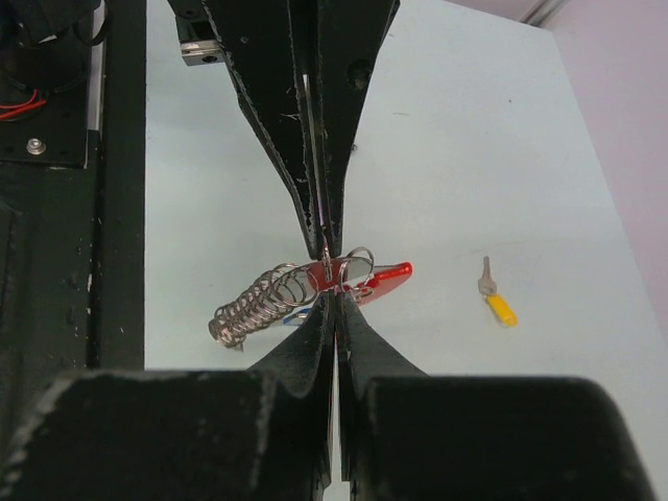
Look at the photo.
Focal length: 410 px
Please report how much more distance separates the camera from pixel (x=615, y=146) than from pixel (x=460, y=239).
Answer: 0.143 m
Please report how much more distance separates the camera from pixel (x=98, y=194) than from pixel (x=328, y=77).
Answer: 0.254 m
Please report how much more distance separates the camera from pixel (x=645, y=280) than from pixel (x=339, y=149).
Answer: 0.484 m
If I'm looking through this camera, how far away is pixel (x=651, y=221)?
Answer: 0.611 m
Between pixel (x=651, y=221) and pixel (x=460, y=239), what's the distance?
Answer: 0.335 m
Please give distance of pixel (x=339, y=149) from pixel (x=98, y=194).
Answer: 0.325 m
So how far is pixel (x=615, y=146) from pixel (x=645, y=280)?
Answer: 0.220 m
